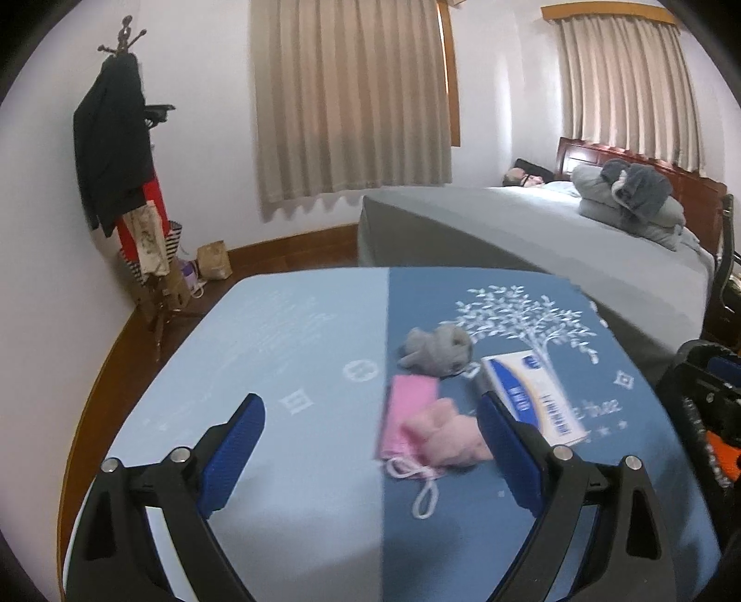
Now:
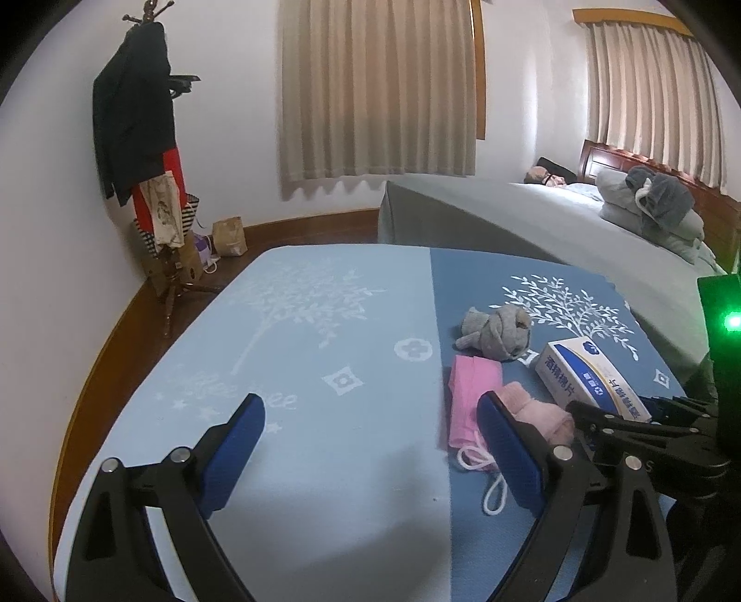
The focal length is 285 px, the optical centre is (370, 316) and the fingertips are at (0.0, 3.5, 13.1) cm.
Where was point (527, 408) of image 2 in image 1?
[449, 423]
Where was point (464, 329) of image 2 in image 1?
[407, 349]
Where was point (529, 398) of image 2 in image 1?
[454, 413]
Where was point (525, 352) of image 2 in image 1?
[469, 366]
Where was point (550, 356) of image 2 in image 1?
[484, 371]
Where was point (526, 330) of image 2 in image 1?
[465, 346]
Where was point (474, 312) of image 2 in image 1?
[417, 332]
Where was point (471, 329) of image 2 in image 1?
[413, 349]
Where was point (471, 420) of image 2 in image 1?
[400, 434]
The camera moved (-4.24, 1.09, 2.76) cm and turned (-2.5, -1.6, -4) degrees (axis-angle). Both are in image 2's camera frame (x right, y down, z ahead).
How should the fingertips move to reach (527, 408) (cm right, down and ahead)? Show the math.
Same point in image 1: (449, 423)
Lens distortion: too large to triangulate
Depth ≈ 14.6 cm
Right of the camera ≈ 9.5 cm
Down from the camera ≈ 5.6 cm
Offset = (right, down, depth) - fingertips = (9.5, 5.6, 14.6) - (0.0, 3.5, 13.1) = (9.5, 2.1, 1.5) cm
Between the fingers? no
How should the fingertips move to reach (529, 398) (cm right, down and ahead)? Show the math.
Same point in image 1: (454, 413)
Lens distortion: too large to triangulate
Depth ≈ 15.6 cm
Right of the camera ≈ 10.2 cm
Down from the camera ≈ 5.2 cm
Offset = (right, down, depth) - fingertips = (10.2, 5.2, 15.6) - (0.0, 3.5, 13.1) = (10.2, 1.7, 2.5) cm
Between the fingers? no
